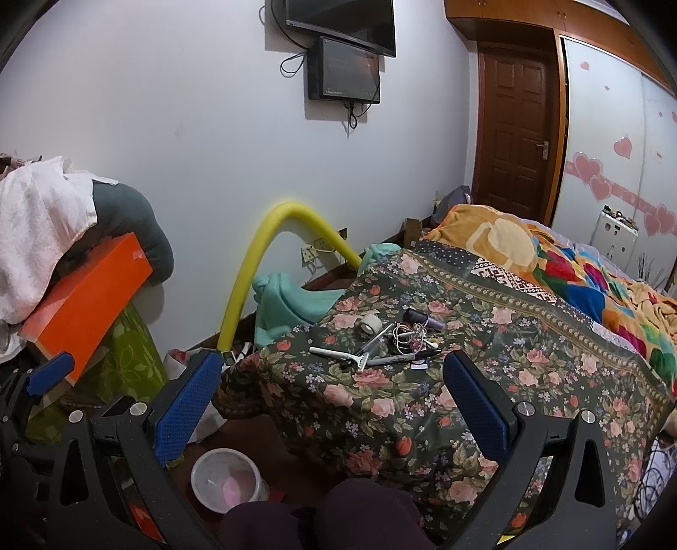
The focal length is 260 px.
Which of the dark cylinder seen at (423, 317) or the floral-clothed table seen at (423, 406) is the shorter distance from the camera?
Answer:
the floral-clothed table
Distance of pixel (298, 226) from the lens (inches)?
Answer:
45.0in
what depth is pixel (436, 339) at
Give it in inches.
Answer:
18.5in
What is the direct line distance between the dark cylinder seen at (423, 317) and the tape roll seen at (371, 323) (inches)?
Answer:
4.7in
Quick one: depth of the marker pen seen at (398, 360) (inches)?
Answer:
16.4in
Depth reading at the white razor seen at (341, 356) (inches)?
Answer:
16.9in
